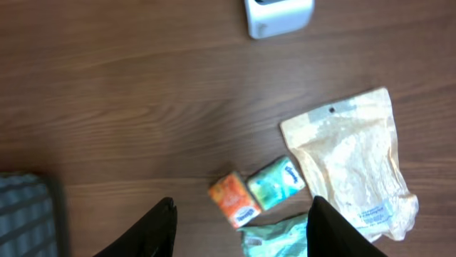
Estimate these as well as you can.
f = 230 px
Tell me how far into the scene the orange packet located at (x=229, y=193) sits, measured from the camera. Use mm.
Roughly 351 mm from the viewpoint.
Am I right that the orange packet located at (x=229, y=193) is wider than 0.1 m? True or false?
False
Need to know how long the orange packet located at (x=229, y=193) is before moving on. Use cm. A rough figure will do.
8 cm end to end.
